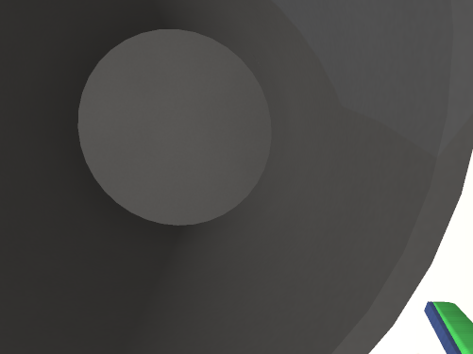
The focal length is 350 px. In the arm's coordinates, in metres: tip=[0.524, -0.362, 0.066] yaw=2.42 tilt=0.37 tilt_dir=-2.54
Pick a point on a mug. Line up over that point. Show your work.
Mug: at (158, 216)
Going straight down, the gripper lands at: (270, 260)
Offset right in the picture ≈ -0.045 m
Offset up in the picture ≈ 0.021 m
Picture right, in the arm's axes = (cos(yaw), sin(yaw)) = (cos(2.42), sin(2.42)) = (-0.751, 0.661)
Picture up, in the arm's axes = (-sin(yaw), cos(yaw)) = (-0.661, -0.751)
Move = offset right * picture right + offset up * picture up = -0.045 * (-0.751, 0.661) + 0.021 * (-0.661, -0.751) = (0.020, -0.046) m
Goal = tip + move = (0.524, -0.362) + (0.020, -0.046) = (0.544, -0.408) m
Distance to move = sqrt(0.020^2 + (-0.046)^2) = 0.050 m
Already lined up (within 0.02 m)? 0.050 >= 0.02, so no
